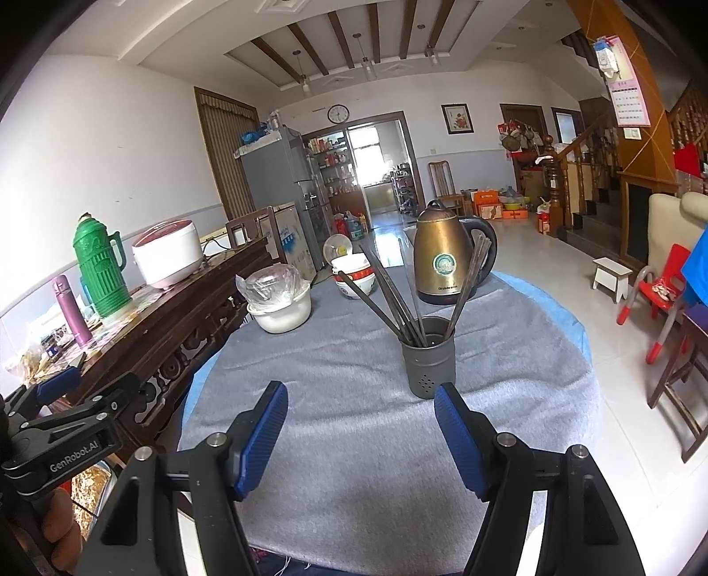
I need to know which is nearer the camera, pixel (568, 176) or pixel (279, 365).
Pixel (279, 365).
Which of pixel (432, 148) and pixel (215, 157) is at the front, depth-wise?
Pixel (215, 157).
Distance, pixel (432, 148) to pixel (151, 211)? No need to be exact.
Around 14 feet.
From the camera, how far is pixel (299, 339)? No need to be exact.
Around 2 feet.
